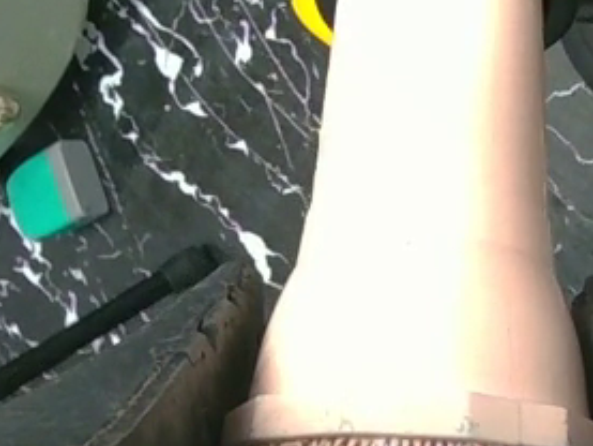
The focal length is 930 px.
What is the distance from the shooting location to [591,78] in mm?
363

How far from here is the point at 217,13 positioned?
1.544 feet

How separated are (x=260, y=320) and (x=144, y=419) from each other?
57 millimetres

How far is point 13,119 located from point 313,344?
0.405 meters

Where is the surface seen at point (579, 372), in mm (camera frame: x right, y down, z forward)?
(35, 19, 113)

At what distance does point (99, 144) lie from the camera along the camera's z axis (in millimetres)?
525

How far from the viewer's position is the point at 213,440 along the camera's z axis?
11.8cm

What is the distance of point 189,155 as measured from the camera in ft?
1.608

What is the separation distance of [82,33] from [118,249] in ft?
0.393

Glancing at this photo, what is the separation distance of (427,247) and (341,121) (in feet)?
0.086

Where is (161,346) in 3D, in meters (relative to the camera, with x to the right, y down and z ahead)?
(-0.015, 0.014, 0.110)

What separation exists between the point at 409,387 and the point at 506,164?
0.035 m

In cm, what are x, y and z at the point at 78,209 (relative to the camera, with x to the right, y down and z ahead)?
(-11.2, -0.8, 50.8)

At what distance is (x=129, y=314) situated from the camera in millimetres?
460

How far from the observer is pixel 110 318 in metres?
0.454

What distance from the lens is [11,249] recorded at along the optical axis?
571mm

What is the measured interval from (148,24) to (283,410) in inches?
16.43

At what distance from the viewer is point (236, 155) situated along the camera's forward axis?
18.59 inches
